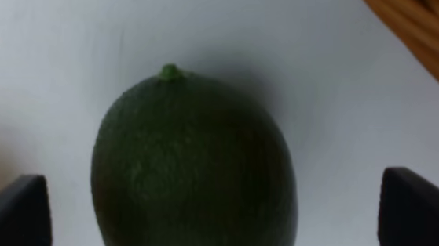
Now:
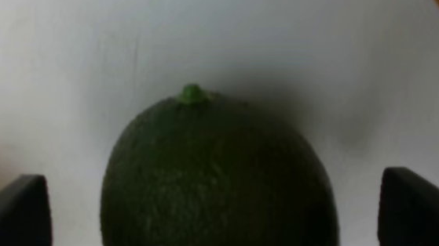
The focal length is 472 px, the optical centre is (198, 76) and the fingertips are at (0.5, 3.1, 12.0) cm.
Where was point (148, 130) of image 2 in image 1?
[132, 102]
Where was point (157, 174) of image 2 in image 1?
[140, 136]
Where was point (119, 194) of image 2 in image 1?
[107, 155]
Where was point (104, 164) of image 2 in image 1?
[95, 136]
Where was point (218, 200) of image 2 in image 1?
[190, 155]
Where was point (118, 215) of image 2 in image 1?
[107, 173]
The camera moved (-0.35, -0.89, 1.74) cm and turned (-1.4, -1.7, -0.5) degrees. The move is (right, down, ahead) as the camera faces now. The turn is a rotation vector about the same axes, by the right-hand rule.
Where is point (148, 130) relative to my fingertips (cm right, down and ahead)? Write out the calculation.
In image 1: (132, 102)
Lens distortion: small
With the camera's turn undone = (132, 102) rotated by (1.4, 1.7, 0.5) degrees = (146, 90)
Parallax in y = 90 - 130 = -40 px
Pixels from centre = 90 - 76 = 14 px
Depth = (focal length × move down - pixels from centre × move ahead) / parallax = (472 × (-0.89) - 14 × 1.74) / (-40) = (-420.08 - 24.36) / (-40) = -444.44 / (-40) = 11.1 cm
Right of the camera = (x - centre x) × depth / focal length = (148 - 198) × 11.1 / 472 = -1.2 cm
Down from the camera = (y - centre y) × depth / focal length = (130 - 76) × 11.1 / 472 = 1.3 cm
Offset = (right, down, depth) - fingertips = (-1.2, 1.3, 11.1) - (0.5, 3.1, 12.0) = (-1.7, -1.8, -0.9) cm
Would closing now pinch that exact spot? no
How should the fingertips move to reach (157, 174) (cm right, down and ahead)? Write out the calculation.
In image 1: (140, 136)
Lens distortion: small
With the camera's turn undone = (140, 136) rotated by (1.4, 1.7, 0.5) degrees = (154, 124)
Parallax in y = 124 - 174 = -50 px
Pixels from centre = 124 - 76 = 48 px
Depth = (focal length × move down - pixels from centre × move ahead) / parallax = (472 × (-0.89) - 48 × 1.74) / (-50) = (-420.08 - 83.52) / (-50) = -503.6 / (-50) = 10.1 cm
Right of the camera = (x - centre x) × depth / focal length = (157 - 198) × 10.1 / 472 = -0.9 cm
Down from the camera = (y - centre y) × depth / focal length = (174 - 76) × 10.1 / 472 = 2.1 cm
Offset = (right, down, depth) - fingertips = (-0.9, 2.1, 10.1) - (0.5, 3.1, 12.0) = (-1.4, -1.0, -1.9) cm
Would closing now pinch that exact spot? maybe
